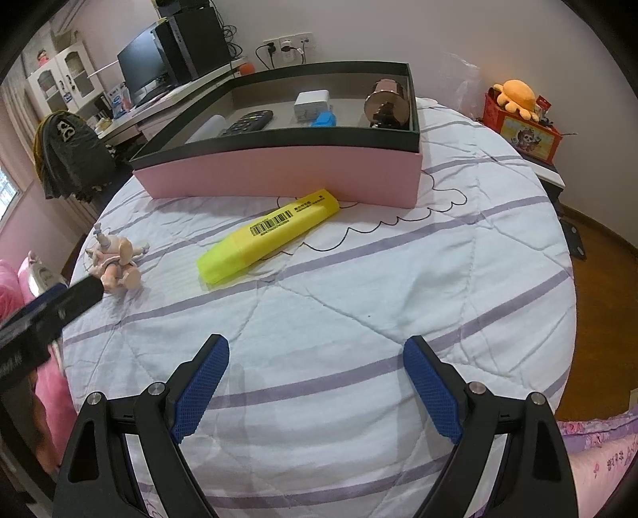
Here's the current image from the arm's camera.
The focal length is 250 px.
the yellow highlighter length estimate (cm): 10.1
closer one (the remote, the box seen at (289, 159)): box
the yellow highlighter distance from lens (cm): 14.9
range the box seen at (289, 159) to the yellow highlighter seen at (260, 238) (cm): 5.8
